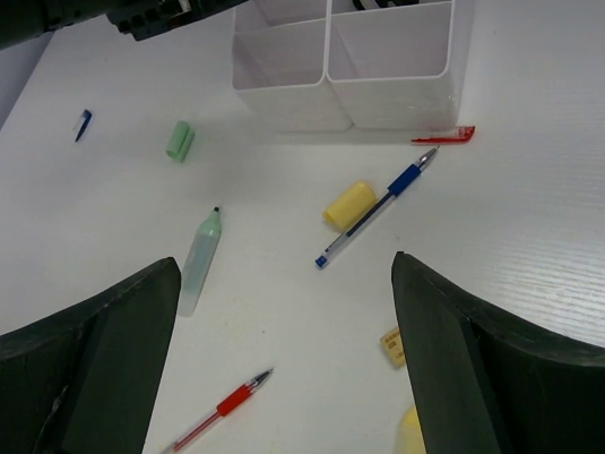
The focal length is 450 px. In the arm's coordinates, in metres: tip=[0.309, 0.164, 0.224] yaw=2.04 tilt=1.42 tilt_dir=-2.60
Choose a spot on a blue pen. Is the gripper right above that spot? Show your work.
Blue pen: at (415, 170)
Spot straight below the gripper: (418, 369)
Offset right in the picture ≈ 0.022 m
Offset up in the picture ≈ 0.148 m
Picture right, in the arm's axes = (cos(yaw), sin(yaw)) = (cos(2.04), sin(2.04)) = (-0.452, 0.892)
Picture up, in the arm's axes = (-sin(yaw), cos(yaw)) = (-0.892, -0.452)
Move = offset right * picture right + offset up * picture up = 0.022 * (-0.452, 0.892) + 0.148 * (-0.892, -0.452) = (-0.142, -0.047) m
Goal = tip + move = (0.309, 0.164) + (-0.142, -0.047) = (0.167, 0.117) m
Distance to move = sqrt((-0.142)^2 + (-0.047)^2) = 0.150 m
Lined up (within 0.02 m)? 0.150 >= 0.02, so no
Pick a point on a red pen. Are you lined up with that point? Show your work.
Red pen: at (247, 391)
Spot straight below the gripper: (418, 369)
Offset right in the picture ≈ -0.132 m
Offset up in the picture ≈ -0.005 m
Picture right, in the arm's axes = (cos(yaw), sin(yaw)) = (cos(2.04), sin(2.04)) = (-0.452, 0.892)
Picture up, in the arm's axes = (-sin(yaw), cos(yaw)) = (-0.892, -0.452)
Move = offset right * picture right + offset up * picture up = -0.132 * (-0.452, 0.892) + (-0.005) * (-0.892, -0.452) = (0.064, -0.115) m
Goal = tip + move = (0.309, 0.164) + (0.064, -0.115) = (0.373, 0.049) m
Distance to move = sqrt(0.064^2 + (-0.115)^2) = 0.132 m
Lined up (within 0.02 m)? 0.132 >= 0.02, so no
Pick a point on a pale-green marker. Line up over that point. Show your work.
Pale-green marker: at (206, 239)
Spot straight below the gripper: (418, 369)
Offset right in the picture ≈ -0.175 m
Offset up in the picture ≈ 0.129 m
Picture right, in the arm's axes = (cos(yaw), sin(yaw)) = (cos(2.04), sin(2.04)) = (-0.452, 0.892)
Picture up, in the arm's axes = (-sin(yaw), cos(yaw)) = (-0.892, -0.452)
Move = offset right * picture right + offset up * picture up = -0.175 * (-0.452, 0.892) + 0.129 * (-0.892, -0.452) = (-0.036, -0.214) m
Goal = tip + move = (0.309, 0.164) + (-0.036, -0.214) = (0.273, -0.050) m
Distance to move = sqrt((-0.036)^2 + (-0.214)^2) = 0.217 m
Already lined up (within 0.02 m)? 0.217 >= 0.02, so no
